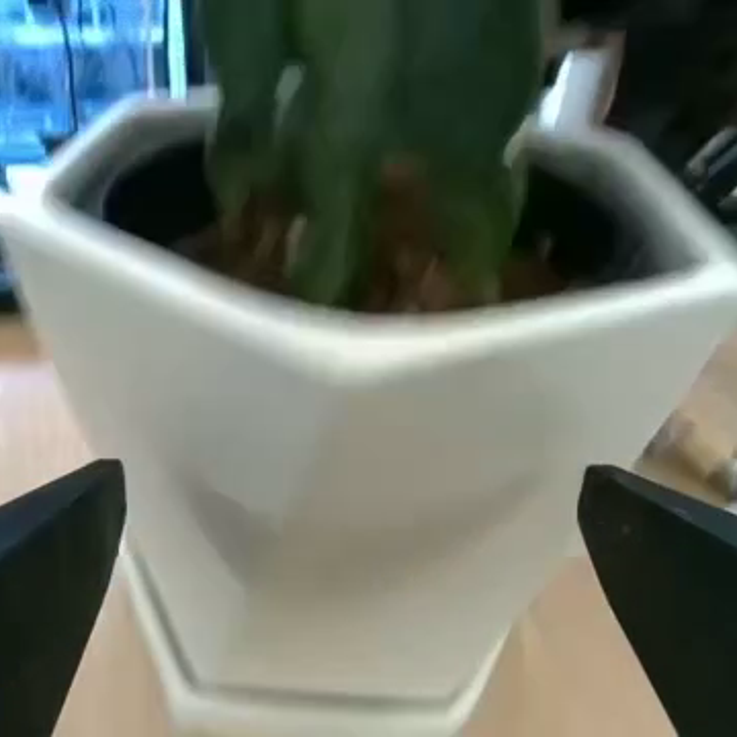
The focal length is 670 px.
Prompt: how should u move the fingers to reach the cactus (side, height, depth)
[cm]
Response: Right: 0.3 cm, up: 5.2 cm, forward: 2.7 cm

